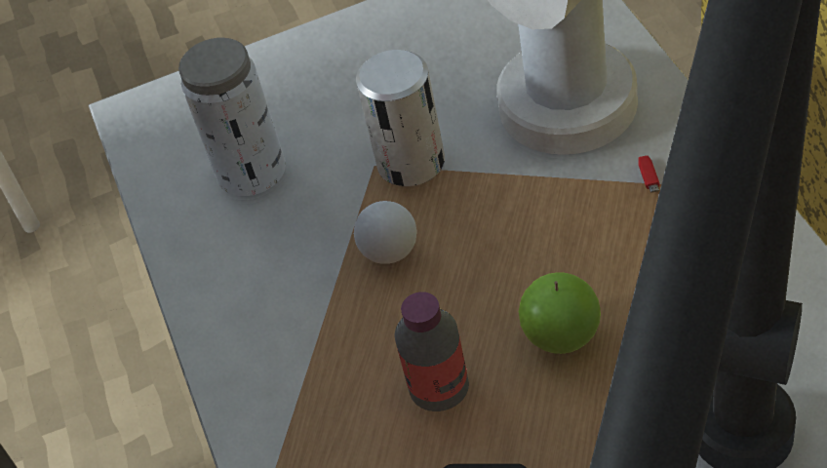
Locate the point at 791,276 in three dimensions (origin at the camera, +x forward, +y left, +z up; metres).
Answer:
(1.177, -0.323, -0.036)

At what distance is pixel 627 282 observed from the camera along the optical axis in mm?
1199

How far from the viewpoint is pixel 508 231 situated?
4.123ft

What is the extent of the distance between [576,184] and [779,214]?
16.04 inches

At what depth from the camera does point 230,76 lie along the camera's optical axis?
122.4cm

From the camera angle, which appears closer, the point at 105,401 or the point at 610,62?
the point at 610,62

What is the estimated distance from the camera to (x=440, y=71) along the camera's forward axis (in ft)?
4.625

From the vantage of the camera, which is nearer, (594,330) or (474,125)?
(594,330)

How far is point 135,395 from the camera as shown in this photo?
6.722ft

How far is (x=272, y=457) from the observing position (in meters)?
1.137

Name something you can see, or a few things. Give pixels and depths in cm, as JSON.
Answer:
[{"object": "can", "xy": [401, 117], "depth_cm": 123.7}, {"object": "ball", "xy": [385, 232], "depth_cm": 121.2}]

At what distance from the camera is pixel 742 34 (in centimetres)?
67.2

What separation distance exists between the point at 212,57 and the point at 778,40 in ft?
2.218

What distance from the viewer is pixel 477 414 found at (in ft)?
3.719

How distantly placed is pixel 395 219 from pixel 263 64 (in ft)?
1.070

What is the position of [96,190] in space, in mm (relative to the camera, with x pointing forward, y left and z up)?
(2344, 540, 74)

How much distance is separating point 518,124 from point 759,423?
398mm

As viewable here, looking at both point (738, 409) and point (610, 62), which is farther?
point (610, 62)
